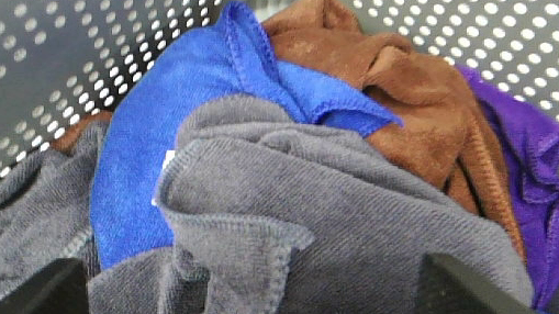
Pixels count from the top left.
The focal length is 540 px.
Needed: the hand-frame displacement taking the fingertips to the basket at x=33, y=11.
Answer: Looks like 7.7 centimeters to the left, 5.0 centimeters up and 10.4 centimeters forward.
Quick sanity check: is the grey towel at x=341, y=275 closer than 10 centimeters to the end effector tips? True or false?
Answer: True
